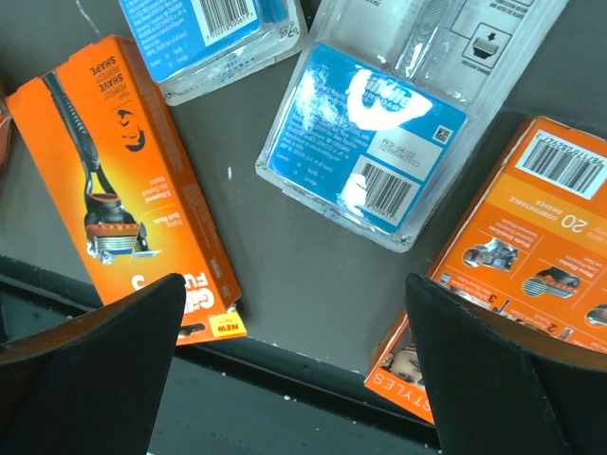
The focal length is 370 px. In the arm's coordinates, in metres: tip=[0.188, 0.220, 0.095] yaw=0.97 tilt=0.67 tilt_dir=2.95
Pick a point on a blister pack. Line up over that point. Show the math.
Blister pack: pixel (399, 85)
Spot straight below the gripper: (337, 228)
Error right in the image ≈ 0.033 m
Error up in the image ≈ 0.078 m
Image right, in the arm's axes = (cos(yaw), sin(yaw)) = (cos(0.97), sin(0.97)) = (0.565, 0.825)
Image up, in the arm's axes = (-sin(yaw), cos(yaw)) = (-0.825, 0.565)
Move = error right × image right + error up × image up = 0.033 × (0.565, 0.825) + 0.078 × (-0.825, 0.565) = (-0.046, 0.071) m
Target = tip + move = (0.188, 0.220) + (-0.046, 0.071) = (0.142, 0.291) m
Distance to move = √((-0.046)² + 0.071²) = 0.085 m
Lined up before moving (within 0.02 m)? 0.085 ≥ 0.02, so no
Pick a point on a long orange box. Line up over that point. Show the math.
Long orange box: pixel (93, 120)
Spot straight below the gripper: (337, 228)
Error right in the image ≈ -0.148 m
Error up in the image ≈ 0.062 m
Image right, in the arm's axes = (cos(yaw), sin(yaw)) = (cos(0.97), sin(0.97)) = (0.565, 0.825)
Image up, in the arm's axes = (-sin(yaw), cos(yaw)) = (-0.825, 0.565)
Move = error right × image right + error up × image up = -0.148 × (0.565, 0.825) + 0.062 × (-0.825, 0.565) = (-0.135, -0.087) m
Target = tip + move = (0.188, 0.220) + (-0.135, -0.087) = (0.053, 0.133) m
Distance to move = √((-0.135)² + (-0.087)²) = 0.161 m
Lined up before moving (within 0.02 m)? 0.161 ≥ 0.02, so no
